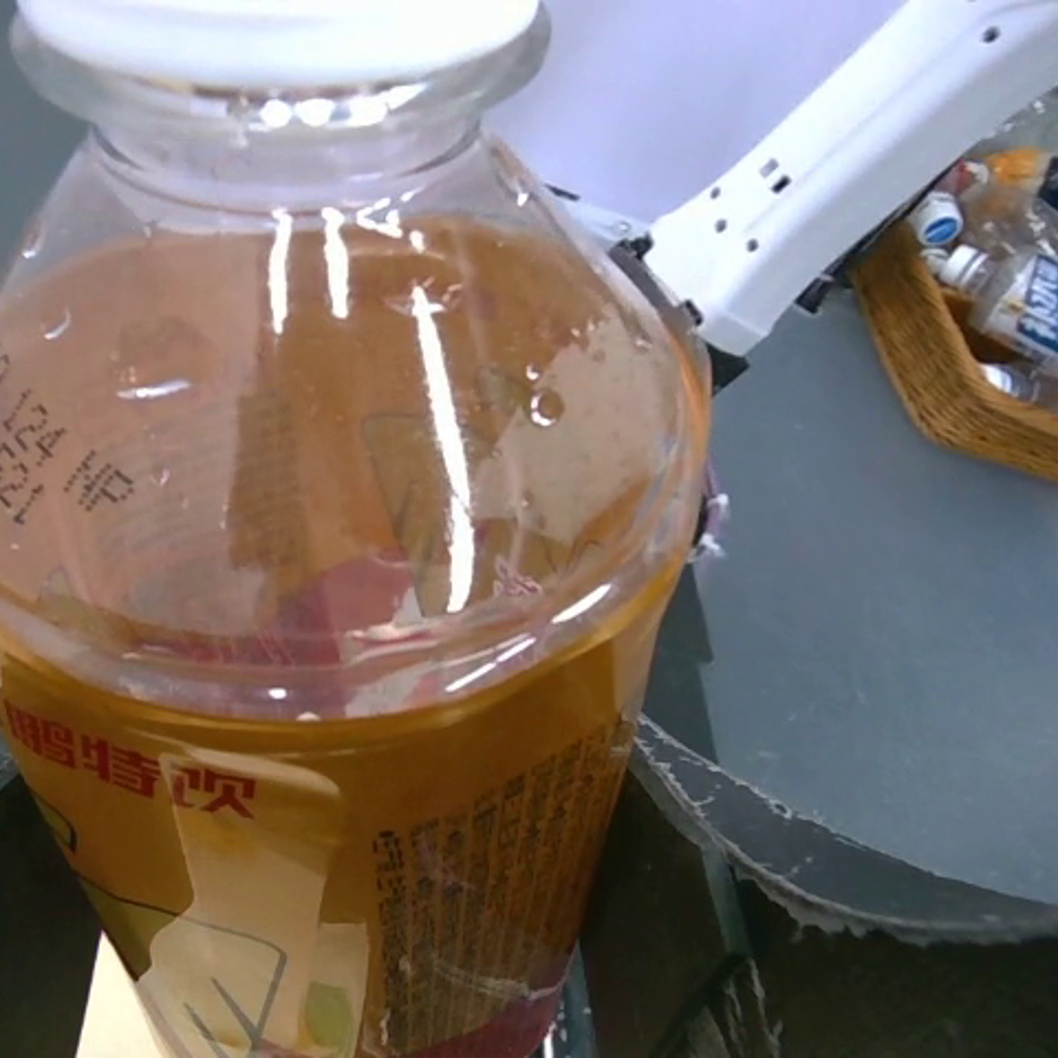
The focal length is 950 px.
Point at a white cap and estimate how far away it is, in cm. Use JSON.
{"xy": [203, 42], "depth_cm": 5.5}
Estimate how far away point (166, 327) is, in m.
0.06
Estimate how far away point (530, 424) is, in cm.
6.9
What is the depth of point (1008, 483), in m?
0.75
